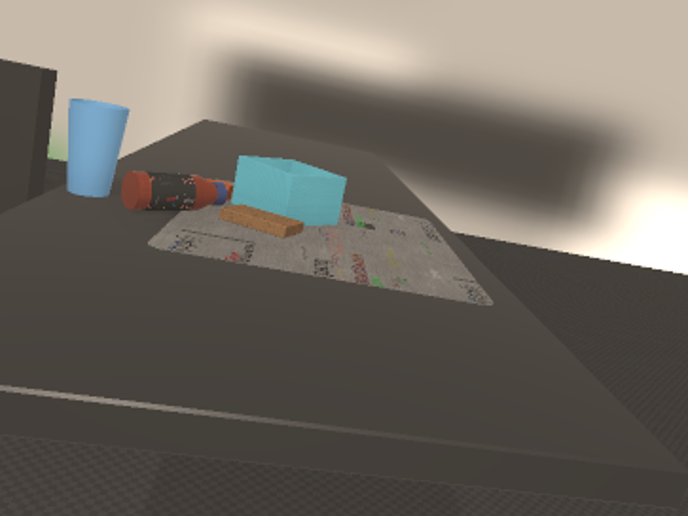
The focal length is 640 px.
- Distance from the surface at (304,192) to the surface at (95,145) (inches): 10.0
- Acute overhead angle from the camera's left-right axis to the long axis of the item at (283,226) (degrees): 23
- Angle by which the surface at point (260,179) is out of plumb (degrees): 0
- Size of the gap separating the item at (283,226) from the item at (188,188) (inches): 0.5
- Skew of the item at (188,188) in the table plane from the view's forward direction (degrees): 45
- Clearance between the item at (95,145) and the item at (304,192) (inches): 6.0
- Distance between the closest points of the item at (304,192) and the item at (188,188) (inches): 1.9
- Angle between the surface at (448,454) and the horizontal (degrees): 89
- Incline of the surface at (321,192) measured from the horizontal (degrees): 90
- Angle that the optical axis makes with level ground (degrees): 15
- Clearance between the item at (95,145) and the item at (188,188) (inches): 1.3
